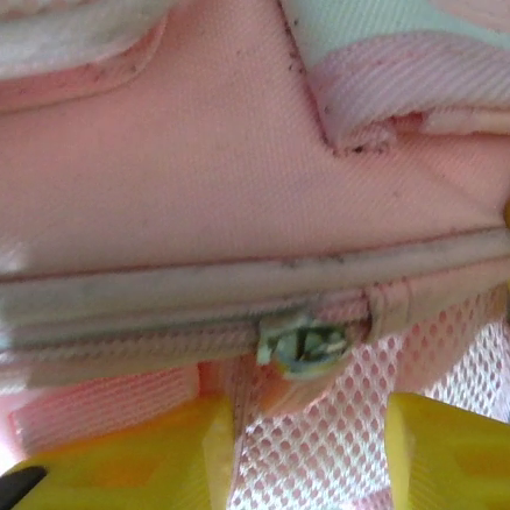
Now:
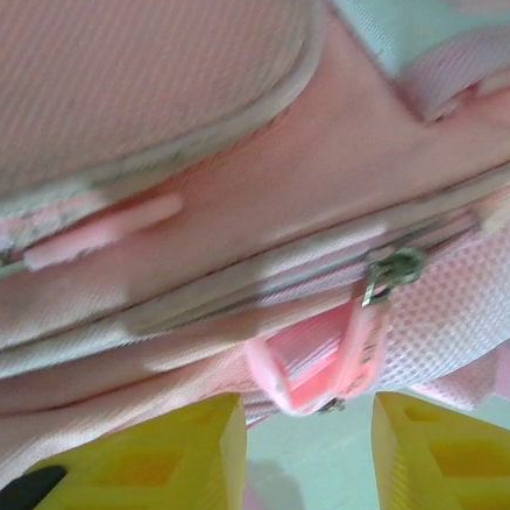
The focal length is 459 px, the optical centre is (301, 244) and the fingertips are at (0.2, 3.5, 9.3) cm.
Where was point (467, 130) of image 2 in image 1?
[394, 178]
